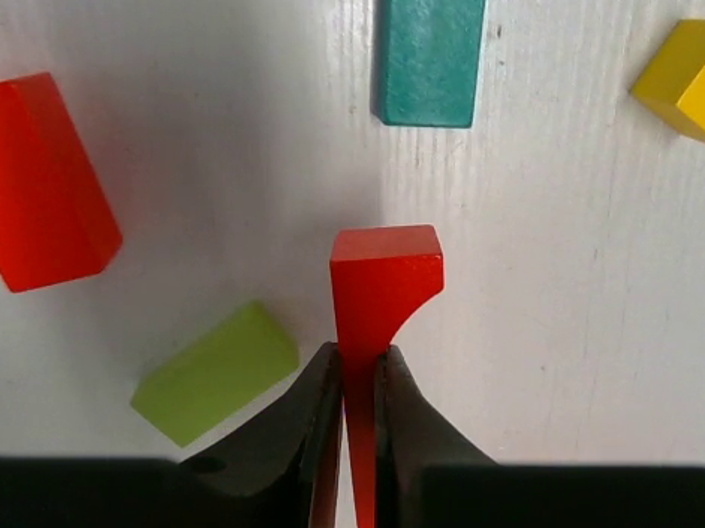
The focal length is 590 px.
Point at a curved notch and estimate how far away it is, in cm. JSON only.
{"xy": [383, 284], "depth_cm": 13.4}
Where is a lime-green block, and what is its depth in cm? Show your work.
Pixel: (217, 374)
Edges: (151, 423), (284, 328)
Apparent span = √((284 − 151)² + (423 − 328)²) = 163 px
True span ≈ 5.3 cm
Distance from the camera = focal length × true span ÷ apparent span = 590 × 5.3 ÷ 163 = 19.2 cm
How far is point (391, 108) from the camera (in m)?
0.16
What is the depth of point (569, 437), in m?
0.23
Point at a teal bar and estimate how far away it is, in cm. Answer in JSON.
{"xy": [431, 21], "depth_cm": 15.0}
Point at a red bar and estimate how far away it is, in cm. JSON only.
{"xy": [17, 183], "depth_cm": 14.0}
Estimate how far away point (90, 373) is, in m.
0.19
